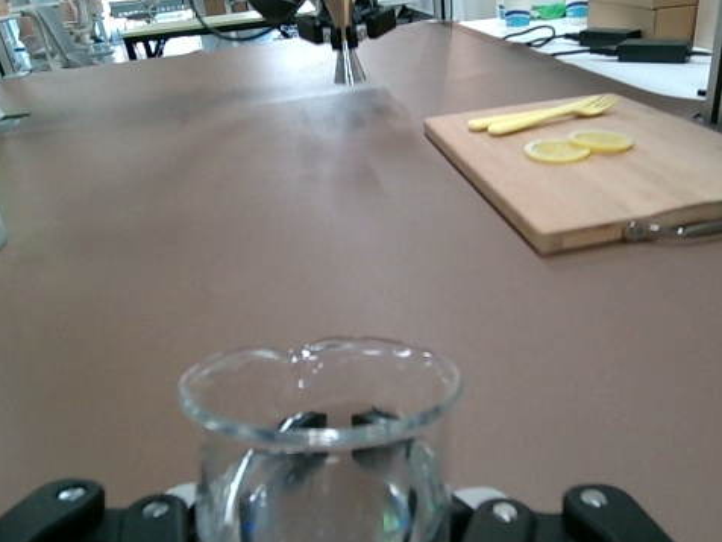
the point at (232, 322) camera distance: 371 millimetres.
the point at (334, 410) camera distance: 175 millimetres.
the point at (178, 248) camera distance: 477 millimetres.
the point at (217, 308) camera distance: 386 millimetres.
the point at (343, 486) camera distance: 114 millimetres.
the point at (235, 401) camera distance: 186 millimetres.
